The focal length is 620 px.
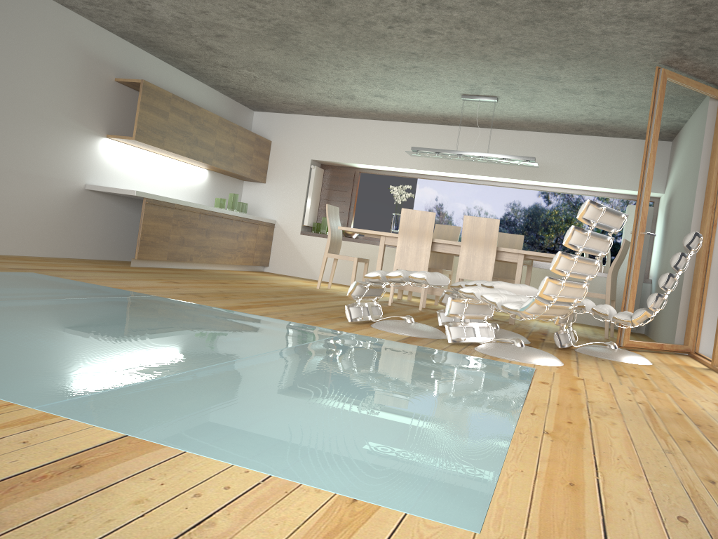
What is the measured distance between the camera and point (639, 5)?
427 centimetres

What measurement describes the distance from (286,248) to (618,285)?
15.3 ft

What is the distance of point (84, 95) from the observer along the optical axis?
21.1 ft

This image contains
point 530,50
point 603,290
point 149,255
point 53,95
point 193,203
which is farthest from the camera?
point 603,290

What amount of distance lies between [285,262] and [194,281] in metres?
3.50

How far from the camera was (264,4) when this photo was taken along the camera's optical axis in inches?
206

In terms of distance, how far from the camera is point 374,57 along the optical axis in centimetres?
620

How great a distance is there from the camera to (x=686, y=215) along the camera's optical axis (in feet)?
18.1

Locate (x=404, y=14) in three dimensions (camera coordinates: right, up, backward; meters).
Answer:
(0.36, 1.90, -5.01)

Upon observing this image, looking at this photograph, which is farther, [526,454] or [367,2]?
[367,2]

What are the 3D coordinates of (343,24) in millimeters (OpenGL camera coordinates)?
(-132, 1975, -5423)

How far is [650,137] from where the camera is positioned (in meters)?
5.28

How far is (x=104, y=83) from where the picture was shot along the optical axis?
667 cm

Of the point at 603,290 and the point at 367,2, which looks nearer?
the point at 367,2

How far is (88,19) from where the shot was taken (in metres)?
6.32

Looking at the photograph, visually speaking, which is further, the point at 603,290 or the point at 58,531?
the point at 603,290

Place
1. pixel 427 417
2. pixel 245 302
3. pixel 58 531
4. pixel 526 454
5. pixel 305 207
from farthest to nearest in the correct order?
pixel 305 207 > pixel 245 302 > pixel 427 417 > pixel 526 454 > pixel 58 531

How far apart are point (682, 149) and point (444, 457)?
4846 millimetres

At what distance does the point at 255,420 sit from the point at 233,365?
71 centimetres

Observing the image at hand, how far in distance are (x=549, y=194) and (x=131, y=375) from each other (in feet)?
24.9

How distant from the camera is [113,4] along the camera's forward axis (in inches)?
227

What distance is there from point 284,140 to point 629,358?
6456mm

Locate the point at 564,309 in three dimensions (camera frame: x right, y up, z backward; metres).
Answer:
(1.27, -0.36, -3.84)
